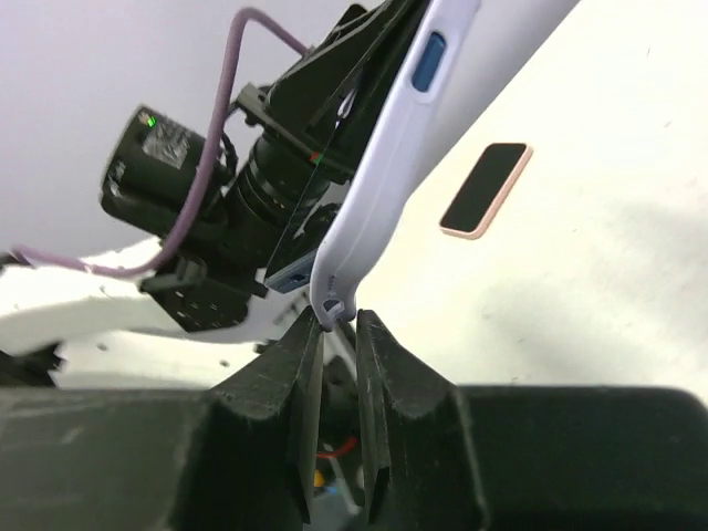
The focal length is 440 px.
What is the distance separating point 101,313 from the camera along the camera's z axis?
33.6cm

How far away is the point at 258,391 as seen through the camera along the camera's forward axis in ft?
0.257

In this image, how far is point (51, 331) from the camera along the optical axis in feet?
1.174

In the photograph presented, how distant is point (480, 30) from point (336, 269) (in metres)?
0.710

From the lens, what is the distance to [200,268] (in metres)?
0.283

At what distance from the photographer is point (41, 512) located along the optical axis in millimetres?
28

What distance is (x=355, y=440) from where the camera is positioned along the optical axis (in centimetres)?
50.6

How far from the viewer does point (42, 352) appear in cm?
39.2

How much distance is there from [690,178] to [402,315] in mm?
341

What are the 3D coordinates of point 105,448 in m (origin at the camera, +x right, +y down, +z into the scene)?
(-0.018, 0.013, 0.031)

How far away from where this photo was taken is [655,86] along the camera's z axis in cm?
48.9

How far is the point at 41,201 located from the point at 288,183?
1.638 ft

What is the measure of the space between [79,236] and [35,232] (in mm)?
50

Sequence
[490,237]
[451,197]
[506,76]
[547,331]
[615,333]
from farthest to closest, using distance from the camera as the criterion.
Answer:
[506,76]
[451,197]
[490,237]
[547,331]
[615,333]

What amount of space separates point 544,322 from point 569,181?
0.179 m

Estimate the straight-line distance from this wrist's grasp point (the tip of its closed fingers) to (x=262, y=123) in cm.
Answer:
10.2

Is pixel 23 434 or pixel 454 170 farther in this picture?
pixel 454 170

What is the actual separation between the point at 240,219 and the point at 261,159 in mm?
45

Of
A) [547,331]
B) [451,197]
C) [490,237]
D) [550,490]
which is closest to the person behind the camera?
[550,490]

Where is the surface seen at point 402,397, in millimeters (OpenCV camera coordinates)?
(9, 23, 74)

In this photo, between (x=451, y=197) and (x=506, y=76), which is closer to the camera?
(x=451, y=197)

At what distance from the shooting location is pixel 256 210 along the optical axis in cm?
25.6

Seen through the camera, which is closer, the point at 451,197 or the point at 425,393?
the point at 425,393

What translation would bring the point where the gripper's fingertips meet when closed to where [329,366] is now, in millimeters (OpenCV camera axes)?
(-28, 123, 452)

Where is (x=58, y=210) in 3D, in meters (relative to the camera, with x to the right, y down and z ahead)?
(-0.392, -0.071, 0.576)

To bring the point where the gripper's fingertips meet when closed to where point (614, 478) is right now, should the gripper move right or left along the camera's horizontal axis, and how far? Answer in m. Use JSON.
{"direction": "right", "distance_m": 0.021}

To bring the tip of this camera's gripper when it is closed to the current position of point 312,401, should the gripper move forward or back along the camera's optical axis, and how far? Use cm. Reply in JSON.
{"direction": "back", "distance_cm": 5.7}
